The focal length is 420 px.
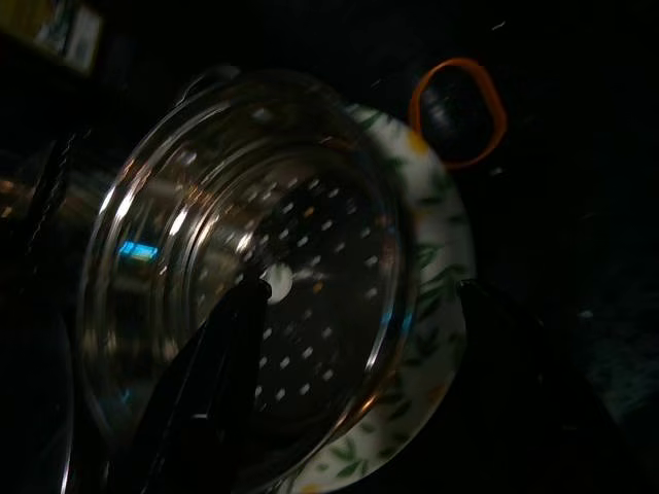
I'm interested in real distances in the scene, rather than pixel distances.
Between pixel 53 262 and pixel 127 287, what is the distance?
0.332ft

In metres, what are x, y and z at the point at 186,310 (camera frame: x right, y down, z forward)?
(-0.089, 0.041, 0.259)

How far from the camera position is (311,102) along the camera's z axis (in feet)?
0.60

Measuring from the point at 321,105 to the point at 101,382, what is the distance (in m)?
0.18

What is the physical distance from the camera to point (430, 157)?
0.19 m

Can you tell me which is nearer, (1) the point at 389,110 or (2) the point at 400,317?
(2) the point at 400,317

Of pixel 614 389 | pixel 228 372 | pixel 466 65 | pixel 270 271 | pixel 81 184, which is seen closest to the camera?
pixel 228 372

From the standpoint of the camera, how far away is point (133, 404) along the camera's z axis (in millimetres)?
215

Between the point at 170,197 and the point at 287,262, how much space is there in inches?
3.23

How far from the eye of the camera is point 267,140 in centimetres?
22.9

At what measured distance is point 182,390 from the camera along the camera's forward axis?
7.2 cm

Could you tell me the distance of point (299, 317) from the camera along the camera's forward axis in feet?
0.73

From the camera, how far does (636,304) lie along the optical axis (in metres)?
0.15

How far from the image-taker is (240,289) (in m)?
0.10

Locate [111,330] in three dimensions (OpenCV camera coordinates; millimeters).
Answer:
(-121, 48, 230)

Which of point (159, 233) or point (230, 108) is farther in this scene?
point (159, 233)

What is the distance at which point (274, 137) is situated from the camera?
0.23m

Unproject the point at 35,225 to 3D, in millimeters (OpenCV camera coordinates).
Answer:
(-213, -13, 301)

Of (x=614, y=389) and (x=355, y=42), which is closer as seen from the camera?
(x=614, y=389)

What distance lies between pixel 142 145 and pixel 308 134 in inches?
3.74

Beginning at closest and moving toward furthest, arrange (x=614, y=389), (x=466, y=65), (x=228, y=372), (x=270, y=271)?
(x=228, y=372) → (x=614, y=389) → (x=466, y=65) → (x=270, y=271)

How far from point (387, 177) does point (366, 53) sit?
11.6cm

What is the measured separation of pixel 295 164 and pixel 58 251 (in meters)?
0.19
